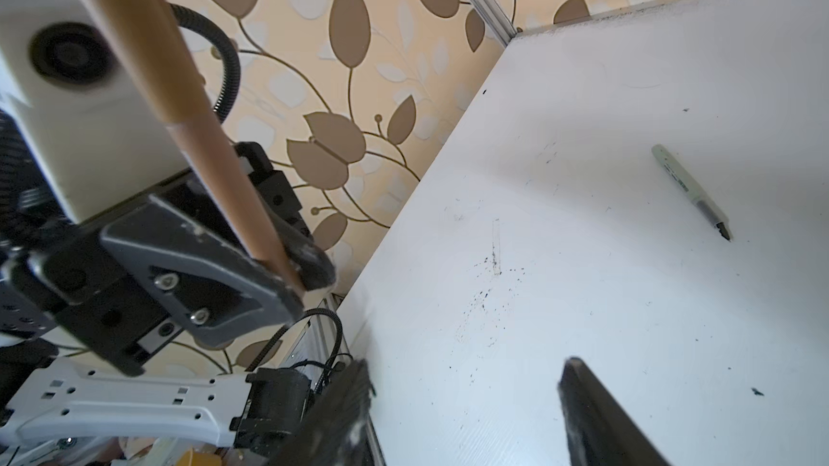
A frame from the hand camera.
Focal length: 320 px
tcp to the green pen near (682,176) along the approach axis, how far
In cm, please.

24.0 centimeters

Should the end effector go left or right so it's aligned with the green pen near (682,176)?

right

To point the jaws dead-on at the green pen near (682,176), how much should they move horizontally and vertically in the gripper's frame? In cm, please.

right 22.2 centimeters, then down 4.2 centimeters

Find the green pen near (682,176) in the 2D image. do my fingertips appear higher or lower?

lower

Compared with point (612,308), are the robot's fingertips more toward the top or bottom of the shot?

bottom

